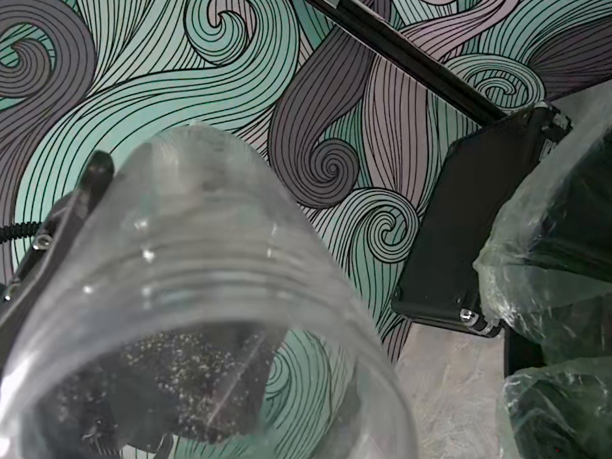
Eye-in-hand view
the spot at (512,247)/the spot at (146,51) closer to camera: the spot at (512,247)
far object the spot at (512,434) vs the spot at (19,38): the spot at (19,38)
camera depth of the spot at (277,66): 73.5 centimeters
depth reading for the spot at (466,69): 75.6 centimeters
sensor-to-spot at (2,56) distance: 62.3 centimeters
